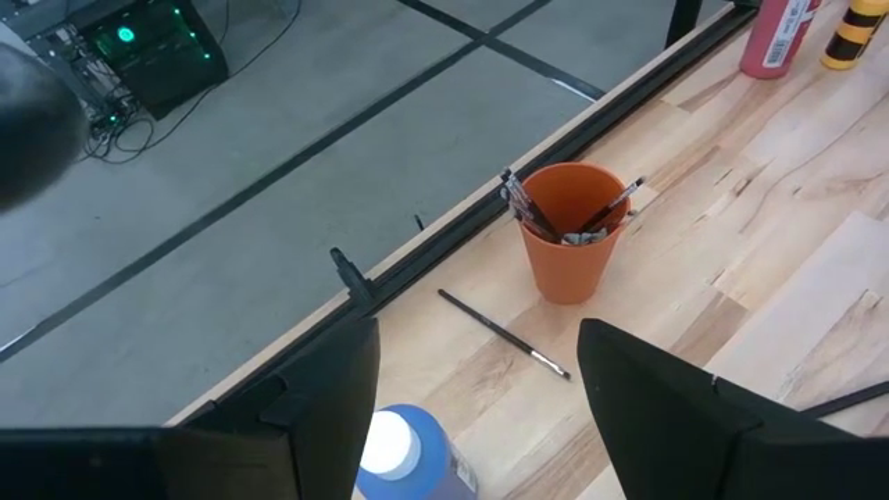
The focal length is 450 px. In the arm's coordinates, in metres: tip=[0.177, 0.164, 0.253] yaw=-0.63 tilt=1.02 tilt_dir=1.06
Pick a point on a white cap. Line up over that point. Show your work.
White cap: pixel (391, 457)
Where the gripper would land: below the image
Offset right in the image ≈ -0.057 m
Offset up in the image ≈ -0.002 m
Image right, in the arm's axes = (cos(yaw), sin(yaw)) = (cos(-0.63), sin(-0.63)) = (0.808, -0.589)
Image up, in the arm's axes = (-sin(yaw), cos(yaw)) = (0.589, 0.808)
Move = offset right * image right + offset up * image up = -0.057 * (0.808, -0.589) + (-0.002) * (0.589, 0.808) = (-0.047, 0.032) m
Target = tip + move = (0.177, 0.164) + (-0.047, 0.032) = (0.130, 0.196) m
Length of the move = sqrt((-0.047)^2 + 0.032^2) = 0.057 m
Lined up already (within 0.02 m)? 0.057 >= 0.02, so no
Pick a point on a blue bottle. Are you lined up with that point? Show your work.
Blue bottle: pixel (414, 470)
Where the gripper would land: below the image
Offset right in the image ≈ -0.053 m
Offset up in the image ≈ -0.002 m
Image right, in the arm's axes = (cos(yaw), sin(yaw)) = (cos(-0.63), sin(-0.63)) = (0.808, -0.589)
Image up, in the arm's axes = (-sin(yaw), cos(yaw)) = (0.589, 0.808)
Move = offset right * image right + offset up * image up = -0.053 * (0.808, -0.589) + (-0.002) * (0.589, 0.808) = (-0.044, 0.030) m
Target = tip + move = (0.177, 0.164) + (-0.044, 0.030) = (0.133, 0.194) m
Length of the move = sqrt((-0.044)^2 + 0.030^2) = 0.053 m
Lined up (within 0.02 m)? 0.053 >= 0.02, so no
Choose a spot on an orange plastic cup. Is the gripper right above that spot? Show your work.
Orange plastic cup: pixel (572, 188)
Where the gripper would land: below the image
Offset right in the image ≈ 0.056 m
Offset up in the image ≈ 0.209 m
Image right, in the arm's axes = (cos(yaw), sin(yaw)) = (cos(-0.63), sin(-0.63)) = (0.808, -0.589)
Image up, in the arm's axes = (-sin(yaw), cos(yaw)) = (0.589, 0.808)
Move = offset right * image right + offset up * image up = 0.056 * (0.808, -0.589) + 0.209 * (0.589, 0.808) = (0.168, 0.136) m
Target = tip + move = (0.177, 0.164) + (0.168, 0.136) = (0.345, 0.300) m
Length of the move = sqrt(0.168^2 + 0.136^2) = 0.216 m
Lined up (within 0.02 m)? 0.216 >= 0.02, so no
